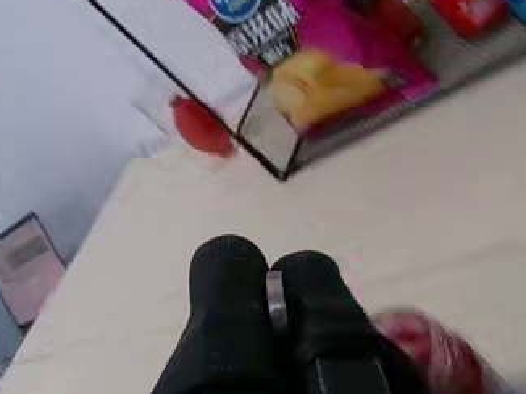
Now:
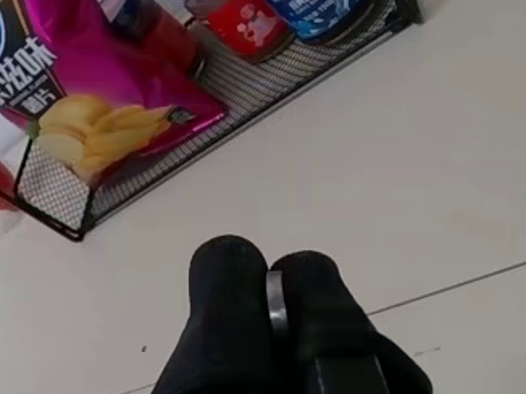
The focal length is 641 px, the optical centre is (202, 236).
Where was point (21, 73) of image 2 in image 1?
[268, 28]
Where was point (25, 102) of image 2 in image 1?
[265, 54]
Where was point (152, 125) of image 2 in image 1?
[367, 85]
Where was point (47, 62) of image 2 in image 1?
[291, 20]
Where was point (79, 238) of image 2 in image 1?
[284, 178]
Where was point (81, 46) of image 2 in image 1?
[321, 9]
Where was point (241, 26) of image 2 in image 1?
[463, 5]
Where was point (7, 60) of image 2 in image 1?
[258, 16]
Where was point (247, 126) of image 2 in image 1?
[454, 93]
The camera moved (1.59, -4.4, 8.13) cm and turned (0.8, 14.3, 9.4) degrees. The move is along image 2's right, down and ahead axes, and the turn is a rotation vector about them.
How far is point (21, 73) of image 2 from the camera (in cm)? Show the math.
In image 1: (268, 28)
Lens distortion: small
Corrected for the turn = (268, 28) rotated by (-0.8, -14.3, -9.4) degrees = (73, 41)
Parallax in x = 73 − 21 = 52 px
Pixels from centre = 73 − 202 = -129 px
Depth = (focal length × move right − pixels from centre × move ahead) / parallax = (641 × 1.59 − (-129) × 8.13) / 52 = (1019.19 − (-1048.77)) / 52 = 2067.96 / 52 = 39.8 cm
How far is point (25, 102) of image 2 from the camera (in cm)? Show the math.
In image 1: (265, 54)
Lens distortion: small
Corrected for the turn = (265, 54) rotated by (-0.8, -14.3, -9.4) degrees = (75, 67)
Parallax in x = 75 − 25 = 50 px
Pixels from centre = 75 − 202 = -127 px
Depth = (focal length × move right − pixels from centre × move ahead) / parallax = (641 × 1.59 − (-127) × 8.13) / 50 = (1019.19 − (-1032.51)) / 50 = 2051.7 / 50 = 41.0 cm
